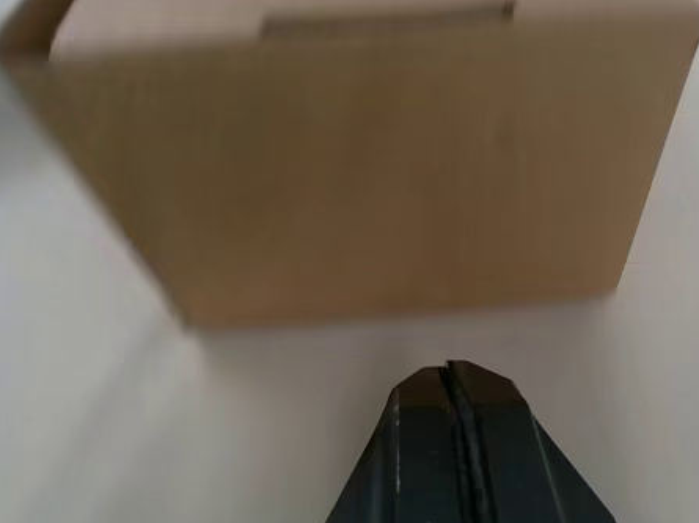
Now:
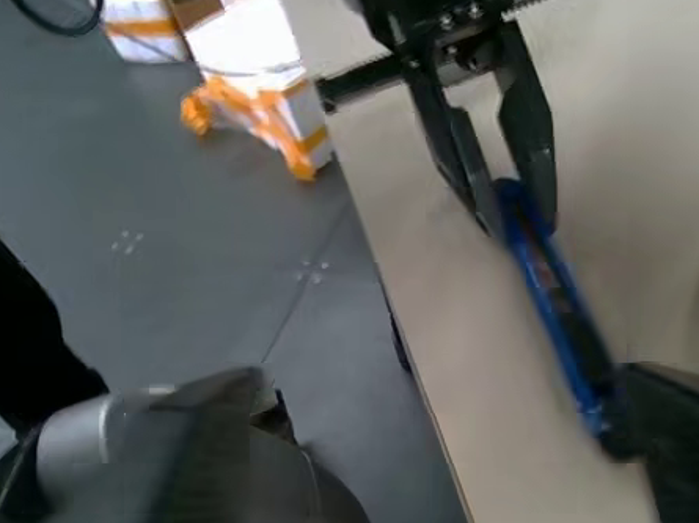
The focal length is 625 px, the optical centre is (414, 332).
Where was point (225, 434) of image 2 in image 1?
on the gripper
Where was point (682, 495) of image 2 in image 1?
on the gripper
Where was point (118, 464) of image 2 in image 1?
on the gripper
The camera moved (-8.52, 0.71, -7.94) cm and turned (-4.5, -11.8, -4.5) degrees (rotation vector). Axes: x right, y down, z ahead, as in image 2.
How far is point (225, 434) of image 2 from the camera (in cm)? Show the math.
Same point in image 1: it moves with the camera, so can't triangulate
Depth by eye ≈ 8.3 cm
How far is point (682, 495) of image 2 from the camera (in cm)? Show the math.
Same point in image 1: it moves with the camera, so can't triangulate
Depth by eye ≈ 7.9 cm
